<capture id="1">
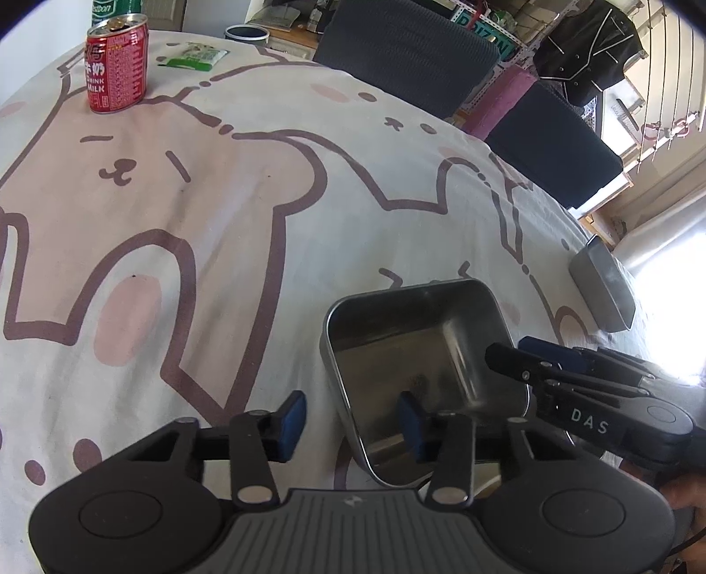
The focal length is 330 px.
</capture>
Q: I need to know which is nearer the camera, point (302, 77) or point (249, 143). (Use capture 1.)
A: point (249, 143)
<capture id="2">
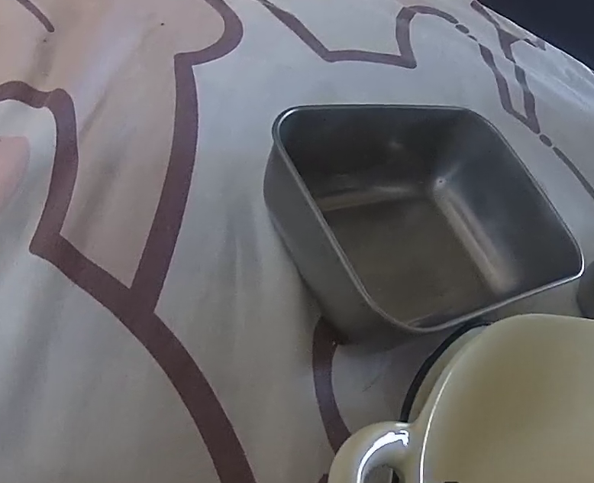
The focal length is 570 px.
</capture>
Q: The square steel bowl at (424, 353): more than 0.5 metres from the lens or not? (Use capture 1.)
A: no
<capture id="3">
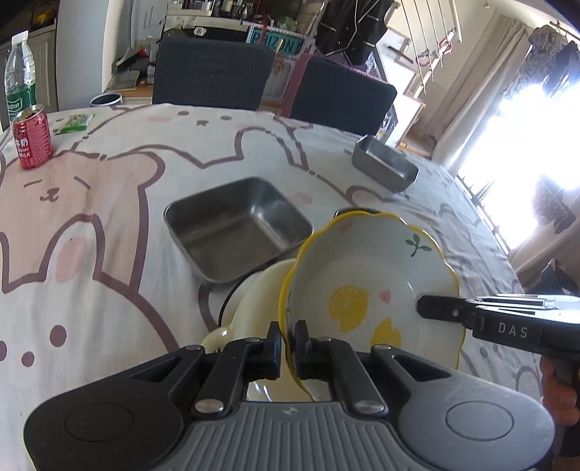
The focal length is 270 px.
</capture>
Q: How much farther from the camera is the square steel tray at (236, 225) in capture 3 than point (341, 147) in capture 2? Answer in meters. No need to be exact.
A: 0.06 metres
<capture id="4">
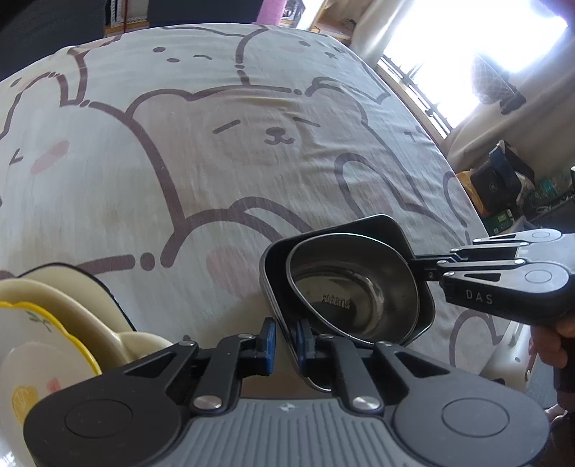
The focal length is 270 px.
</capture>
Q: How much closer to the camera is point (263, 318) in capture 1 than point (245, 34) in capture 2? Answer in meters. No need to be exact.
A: 0.13 metres
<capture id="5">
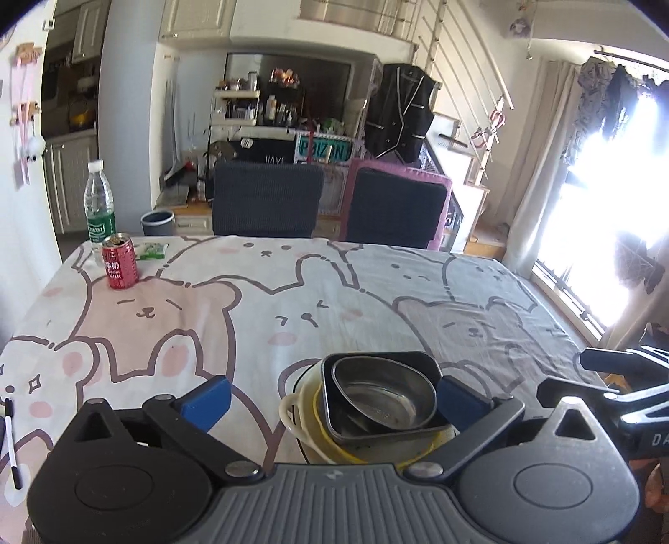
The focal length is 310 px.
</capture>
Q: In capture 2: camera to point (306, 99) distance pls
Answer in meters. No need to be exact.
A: around 0.31 metres
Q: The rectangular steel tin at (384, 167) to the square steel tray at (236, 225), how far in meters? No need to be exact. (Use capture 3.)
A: around 0.30 metres
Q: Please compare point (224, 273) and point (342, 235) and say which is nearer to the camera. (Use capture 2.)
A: point (224, 273)
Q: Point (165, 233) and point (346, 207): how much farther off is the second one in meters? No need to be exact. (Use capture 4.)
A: around 0.07 metres
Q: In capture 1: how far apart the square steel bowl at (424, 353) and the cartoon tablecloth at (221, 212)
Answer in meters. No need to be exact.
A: around 0.17 metres
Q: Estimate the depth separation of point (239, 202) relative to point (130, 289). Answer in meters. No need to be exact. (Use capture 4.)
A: around 0.05 metres
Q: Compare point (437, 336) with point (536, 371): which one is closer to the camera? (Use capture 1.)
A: point (536, 371)
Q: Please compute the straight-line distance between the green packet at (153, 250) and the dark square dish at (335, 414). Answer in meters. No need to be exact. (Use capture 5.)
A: around 0.56 metres
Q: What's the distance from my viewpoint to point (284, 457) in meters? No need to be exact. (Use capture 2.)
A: around 0.18 metres
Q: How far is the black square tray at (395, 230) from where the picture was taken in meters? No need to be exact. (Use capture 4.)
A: around 0.21 metres
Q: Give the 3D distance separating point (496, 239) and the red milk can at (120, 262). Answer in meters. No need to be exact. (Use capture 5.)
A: around 3.07 metres
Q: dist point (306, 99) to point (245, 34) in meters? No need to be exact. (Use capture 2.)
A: around 0.06 metres
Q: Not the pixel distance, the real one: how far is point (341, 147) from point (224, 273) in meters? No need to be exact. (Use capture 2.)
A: around 0.08 metres
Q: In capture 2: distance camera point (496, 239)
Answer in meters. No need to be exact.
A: around 0.28 metres
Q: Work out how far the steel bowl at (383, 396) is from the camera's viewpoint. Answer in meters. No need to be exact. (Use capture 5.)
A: around 0.34 metres
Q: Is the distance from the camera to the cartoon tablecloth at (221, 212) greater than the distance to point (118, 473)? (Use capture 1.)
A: yes
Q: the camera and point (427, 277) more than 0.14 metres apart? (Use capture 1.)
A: yes
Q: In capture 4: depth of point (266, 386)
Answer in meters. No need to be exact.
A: around 0.18 metres
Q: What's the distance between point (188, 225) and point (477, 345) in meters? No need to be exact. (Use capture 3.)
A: around 0.43 metres
